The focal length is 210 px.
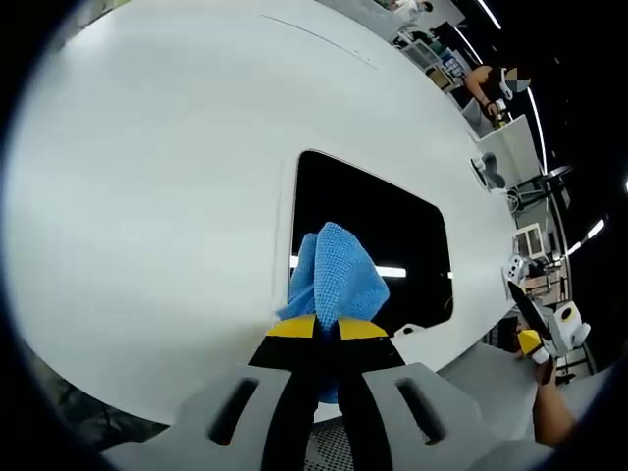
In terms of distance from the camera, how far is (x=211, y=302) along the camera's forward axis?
0.109 metres

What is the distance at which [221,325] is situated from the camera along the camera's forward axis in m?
0.108

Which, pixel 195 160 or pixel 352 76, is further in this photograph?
pixel 352 76

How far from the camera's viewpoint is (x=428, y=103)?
1.629 ft

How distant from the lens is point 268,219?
0.470 ft

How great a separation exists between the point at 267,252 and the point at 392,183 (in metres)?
0.171

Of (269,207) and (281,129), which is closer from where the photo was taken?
(269,207)

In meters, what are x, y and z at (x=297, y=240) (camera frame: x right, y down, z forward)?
(-0.018, 0.007, 0.148)

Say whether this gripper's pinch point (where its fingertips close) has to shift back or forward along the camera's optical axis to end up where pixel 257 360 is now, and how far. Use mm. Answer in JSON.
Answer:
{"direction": "back", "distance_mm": 54}

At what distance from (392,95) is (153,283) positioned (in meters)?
0.471

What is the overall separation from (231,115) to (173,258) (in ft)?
0.416

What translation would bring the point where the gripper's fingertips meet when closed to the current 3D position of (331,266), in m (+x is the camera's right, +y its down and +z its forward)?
(0.008, -0.028, 0.006)

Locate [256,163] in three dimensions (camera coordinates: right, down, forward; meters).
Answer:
(-0.051, -0.053, 0.150)

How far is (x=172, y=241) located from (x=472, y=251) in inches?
17.54

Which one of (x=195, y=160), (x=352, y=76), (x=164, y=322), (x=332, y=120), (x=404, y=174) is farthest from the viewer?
(x=352, y=76)

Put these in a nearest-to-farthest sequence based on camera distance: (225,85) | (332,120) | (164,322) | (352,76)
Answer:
(164,322) → (225,85) → (332,120) → (352,76)

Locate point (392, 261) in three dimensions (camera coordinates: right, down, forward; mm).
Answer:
(67, 29, 192)

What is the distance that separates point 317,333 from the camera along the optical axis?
102 millimetres

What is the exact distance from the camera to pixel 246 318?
0.117 meters

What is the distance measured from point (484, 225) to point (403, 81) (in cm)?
45.4

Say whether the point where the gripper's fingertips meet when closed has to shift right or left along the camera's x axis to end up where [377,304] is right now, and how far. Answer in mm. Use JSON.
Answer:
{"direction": "right", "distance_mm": 43}

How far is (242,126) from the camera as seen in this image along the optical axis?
15.2 centimetres

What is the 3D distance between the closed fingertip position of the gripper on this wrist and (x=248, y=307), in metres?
0.045

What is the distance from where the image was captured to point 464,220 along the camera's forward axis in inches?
13.45

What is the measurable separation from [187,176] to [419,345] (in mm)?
267

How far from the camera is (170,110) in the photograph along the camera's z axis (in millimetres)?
119

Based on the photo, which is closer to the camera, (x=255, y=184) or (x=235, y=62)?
(x=255, y=184)
